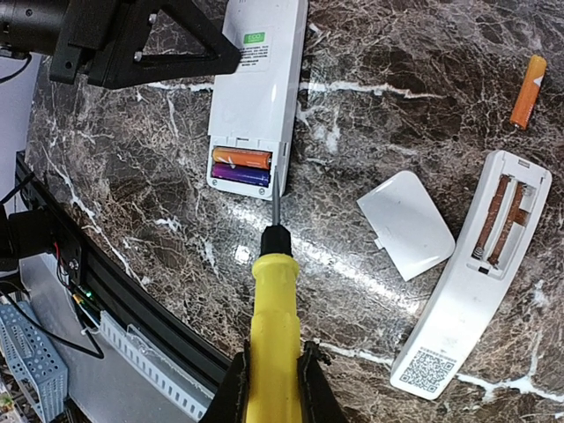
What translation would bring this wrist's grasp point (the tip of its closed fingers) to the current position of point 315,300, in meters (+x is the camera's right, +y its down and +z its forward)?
(0.027, 0.006, 0.100)

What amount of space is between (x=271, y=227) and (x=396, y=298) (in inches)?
3.80

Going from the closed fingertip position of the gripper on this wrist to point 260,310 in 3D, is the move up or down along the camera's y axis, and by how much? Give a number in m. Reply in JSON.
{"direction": "up", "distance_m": 0.018}

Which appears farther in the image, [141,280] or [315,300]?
[141,280]

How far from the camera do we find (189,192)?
0.744ft

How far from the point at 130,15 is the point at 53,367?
0.619m

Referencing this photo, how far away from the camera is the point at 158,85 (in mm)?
227

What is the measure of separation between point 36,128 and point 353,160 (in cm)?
46.9

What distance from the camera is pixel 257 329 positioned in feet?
0.314

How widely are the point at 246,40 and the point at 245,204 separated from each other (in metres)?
0.109

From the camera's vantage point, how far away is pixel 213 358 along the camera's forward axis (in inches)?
9.69

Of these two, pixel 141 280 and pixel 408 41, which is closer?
pixel 408 41

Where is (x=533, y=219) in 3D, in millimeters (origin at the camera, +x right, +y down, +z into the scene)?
(128, 4, 110)

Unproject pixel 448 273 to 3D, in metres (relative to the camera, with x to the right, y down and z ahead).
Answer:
(0.091, 0.032, 0.137)

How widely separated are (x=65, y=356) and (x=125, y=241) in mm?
387

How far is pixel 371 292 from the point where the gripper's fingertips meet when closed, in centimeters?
10.2

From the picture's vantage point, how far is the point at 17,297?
0.496 m

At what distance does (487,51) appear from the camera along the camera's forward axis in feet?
0.401

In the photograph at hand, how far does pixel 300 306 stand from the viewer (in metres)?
0.199

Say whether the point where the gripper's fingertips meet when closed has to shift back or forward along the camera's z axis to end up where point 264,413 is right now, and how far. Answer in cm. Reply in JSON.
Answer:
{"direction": "back", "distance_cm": 3.4}

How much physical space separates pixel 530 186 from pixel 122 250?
1.084ft

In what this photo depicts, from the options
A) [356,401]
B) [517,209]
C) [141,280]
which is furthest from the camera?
[141,280]

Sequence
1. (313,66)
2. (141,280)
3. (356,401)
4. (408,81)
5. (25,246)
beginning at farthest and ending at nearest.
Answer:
(25,246), (141,280), (356,401), (313,66), (408,81)

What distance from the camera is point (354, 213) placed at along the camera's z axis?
6.83 inches

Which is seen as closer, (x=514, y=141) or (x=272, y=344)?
(x=272, y=344)

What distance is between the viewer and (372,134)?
0.161 m

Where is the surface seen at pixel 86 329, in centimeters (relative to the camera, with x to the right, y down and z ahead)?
(-26.1, 16.3, 34.4)
